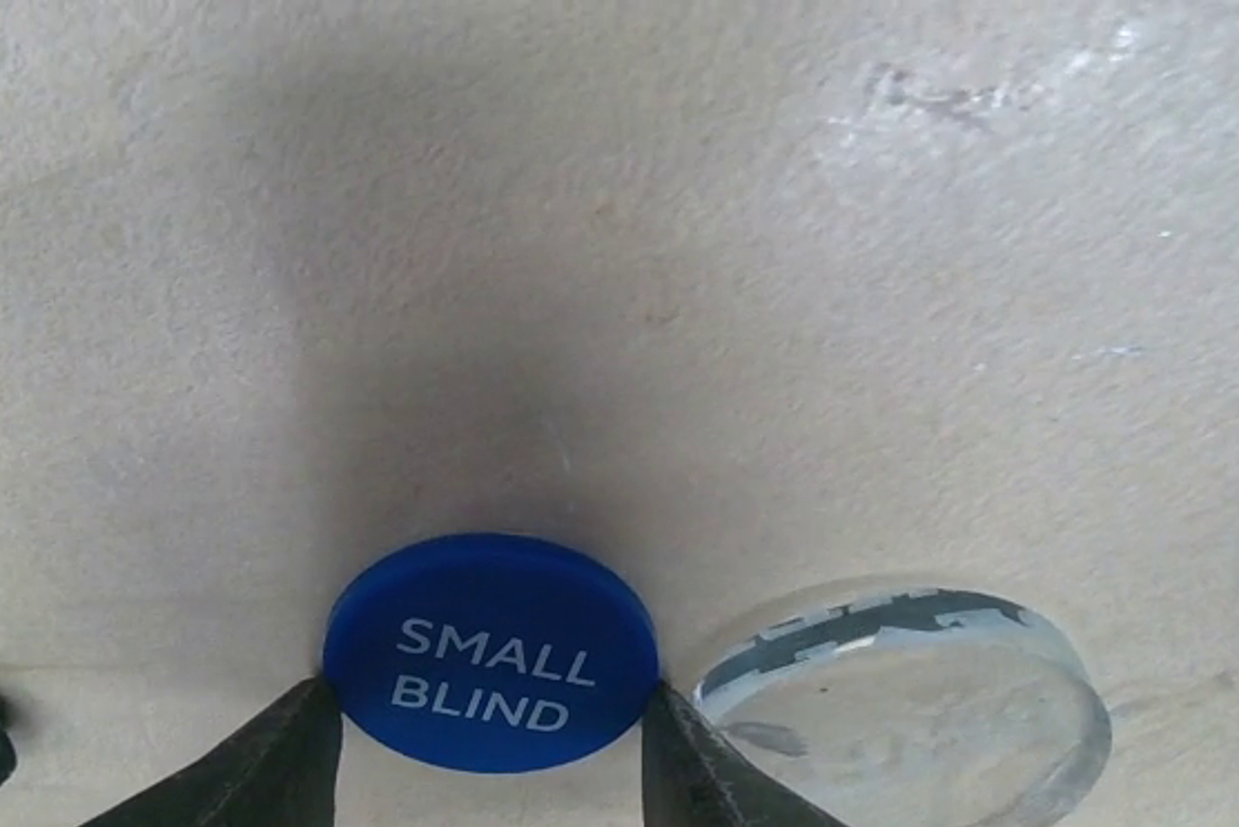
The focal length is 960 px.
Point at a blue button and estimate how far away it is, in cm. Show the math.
Location: (491, 652)
Endpoints: (324, 653), (656, 653)
Size in the image = 656 - 324 = 332 px
Physical size: about 4.7 cm
Distance = focal length * physical size / size in the image = 960 * 4.7 / 332 = 13.6 cm
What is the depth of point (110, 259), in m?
0.102
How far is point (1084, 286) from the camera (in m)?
0.102
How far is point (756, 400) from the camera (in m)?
0.112
